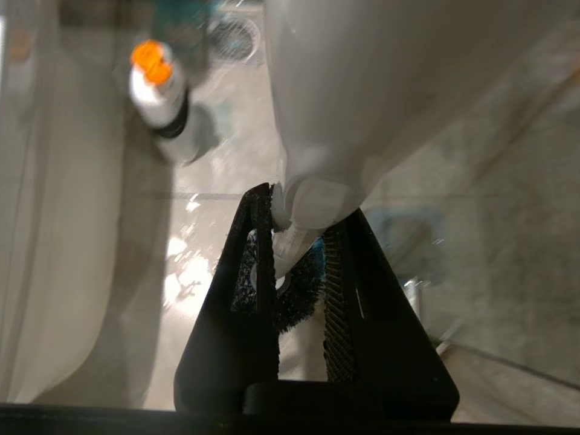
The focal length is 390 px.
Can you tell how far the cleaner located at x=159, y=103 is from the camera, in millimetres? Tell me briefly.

The cleaner located at x=159, y=103 lies at roughly 440 mm from the camera.

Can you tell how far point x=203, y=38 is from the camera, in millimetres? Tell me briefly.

Point x=203, y=38 lies at roughly 688 mm from the camera.

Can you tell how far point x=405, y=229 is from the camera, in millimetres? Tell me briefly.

Point x=405, y=229 lies at roughly 661 mm from the camera.

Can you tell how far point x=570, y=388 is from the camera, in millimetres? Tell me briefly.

Point x=570, y=388 lies at roughly 651 mm from the camera.

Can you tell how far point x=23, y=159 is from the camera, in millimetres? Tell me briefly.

Point x=23, y=159 lies at roughly 263 mm from the camera.

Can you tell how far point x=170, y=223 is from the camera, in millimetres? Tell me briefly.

Point x=170, y=223 lies at roughly 634 mm from the camera.

